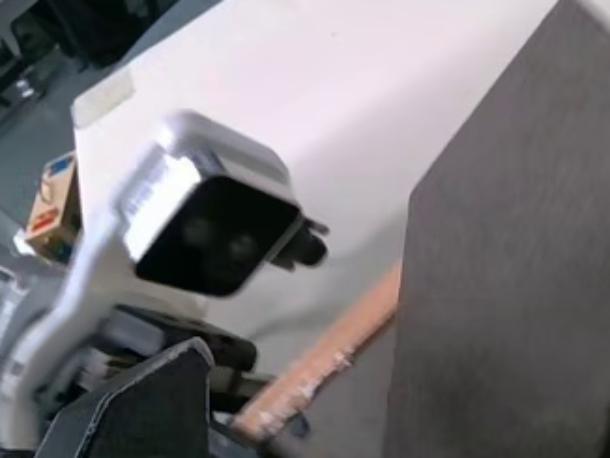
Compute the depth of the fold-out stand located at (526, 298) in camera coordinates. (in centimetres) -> 11 centimetres
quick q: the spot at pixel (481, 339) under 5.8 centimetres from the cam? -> nope
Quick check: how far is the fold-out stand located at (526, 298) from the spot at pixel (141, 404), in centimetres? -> 6 centimetres
